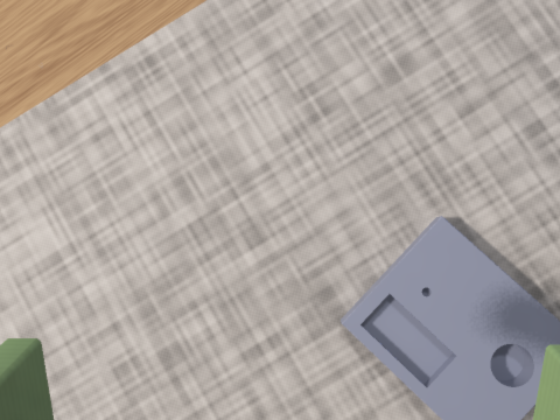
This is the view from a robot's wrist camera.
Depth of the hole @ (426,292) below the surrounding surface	0.4 cm
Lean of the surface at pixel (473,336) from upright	90°
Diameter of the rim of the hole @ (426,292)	0.4 cm
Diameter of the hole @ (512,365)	2.0 cm
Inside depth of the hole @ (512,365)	1.1 cm
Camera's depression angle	83°
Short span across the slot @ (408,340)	2.1 cm
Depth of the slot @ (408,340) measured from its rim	0.7 cm
